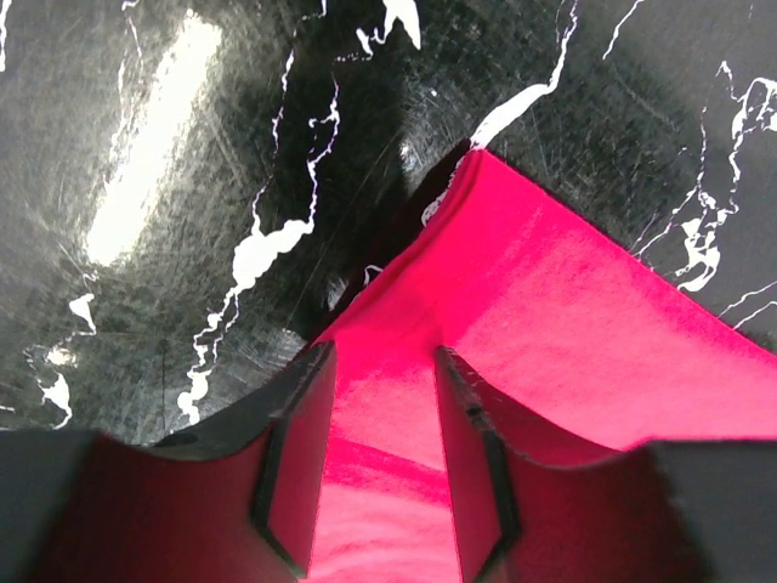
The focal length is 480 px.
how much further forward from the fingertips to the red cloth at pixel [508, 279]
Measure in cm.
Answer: 1.6
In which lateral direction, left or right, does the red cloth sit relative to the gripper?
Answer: right
